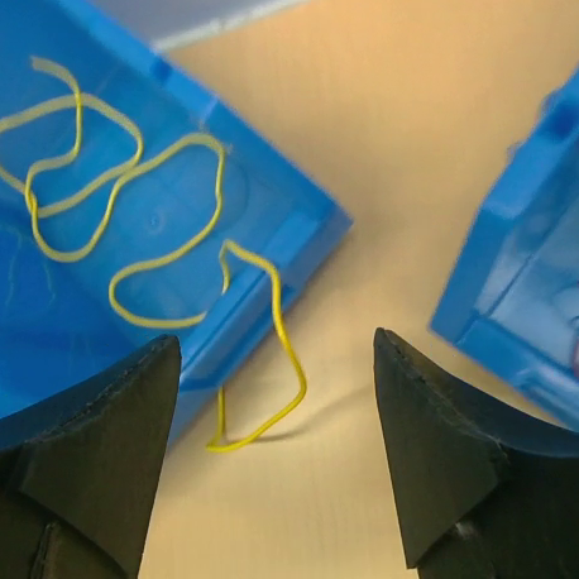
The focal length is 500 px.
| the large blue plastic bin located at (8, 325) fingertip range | 0.16 m |
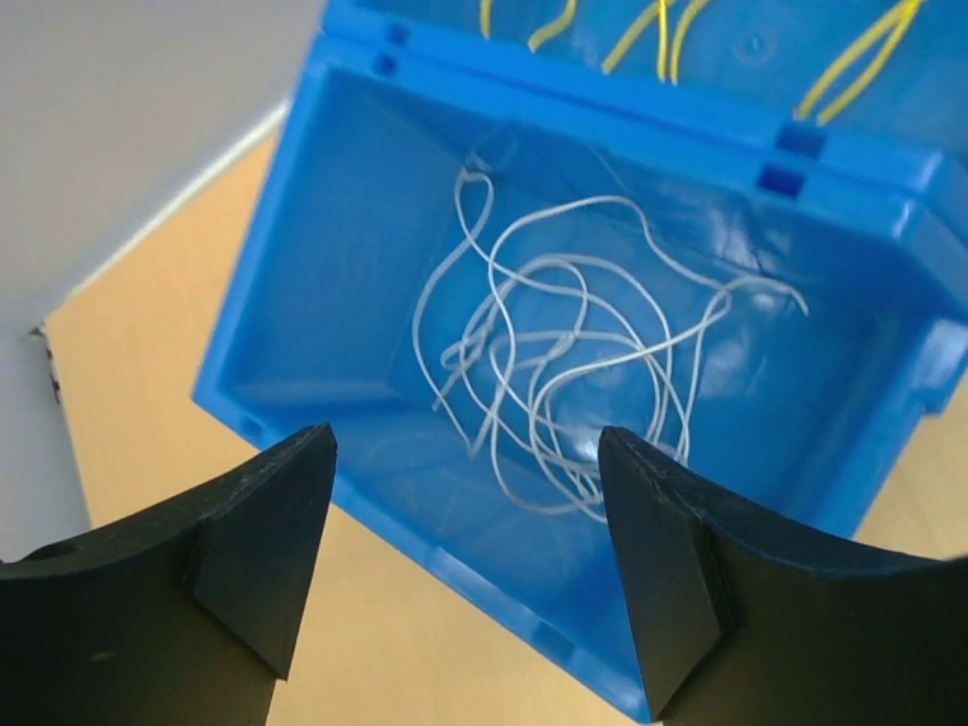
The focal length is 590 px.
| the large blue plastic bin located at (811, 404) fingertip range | 0.16 m |
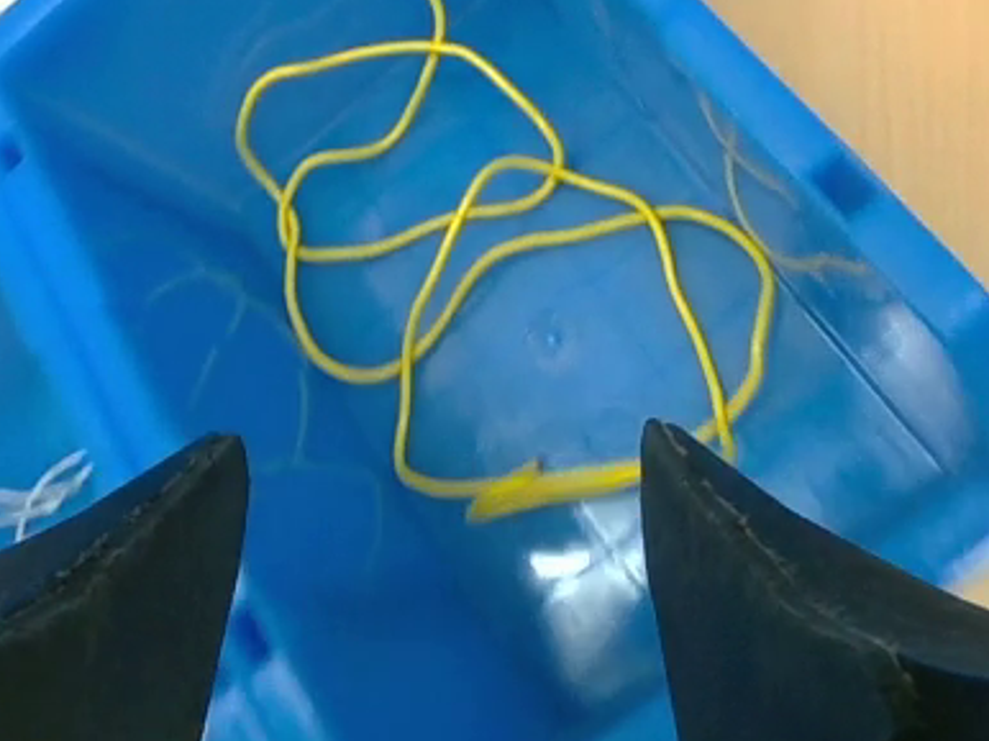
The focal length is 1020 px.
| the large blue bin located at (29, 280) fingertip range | 0.13 m |
